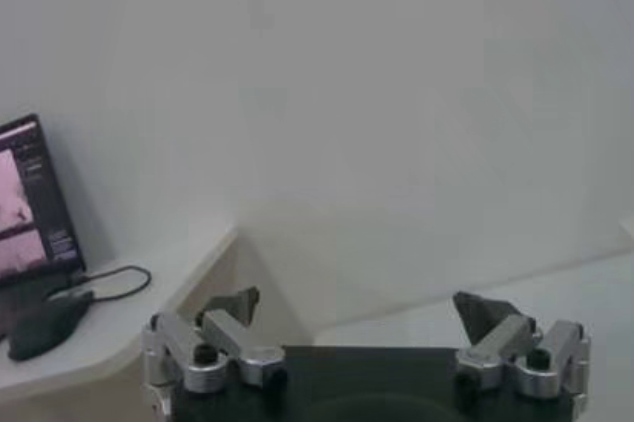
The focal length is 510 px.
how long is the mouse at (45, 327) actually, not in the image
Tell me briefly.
around 10 centimeters
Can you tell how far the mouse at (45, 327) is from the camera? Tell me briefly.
Close to 53 centimeters.
